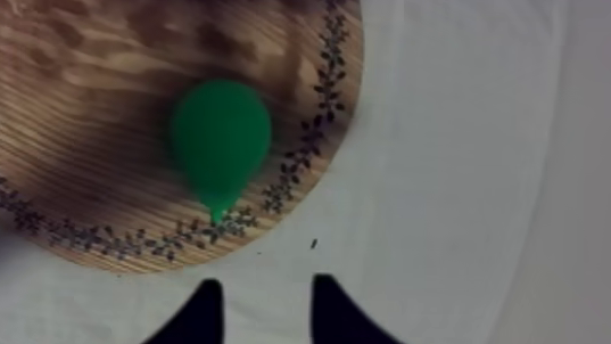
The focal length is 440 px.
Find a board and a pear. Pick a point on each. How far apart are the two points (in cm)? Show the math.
Board: pixel (64, 111), depth ≈ 25.7 cm
Pear: pixel (220, 139), depth ≈ 24.4 cm
Offset across the image ≈ 10.9 cm
Depth offset = 25.7 - 24.4 = 1.3 cm
Total distance = √(offset across the image² + depth offset²) = √(10.9² + 1.3²) = 11.0 cm
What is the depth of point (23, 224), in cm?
25.9
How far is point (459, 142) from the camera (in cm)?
34.8
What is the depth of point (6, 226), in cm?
25.5
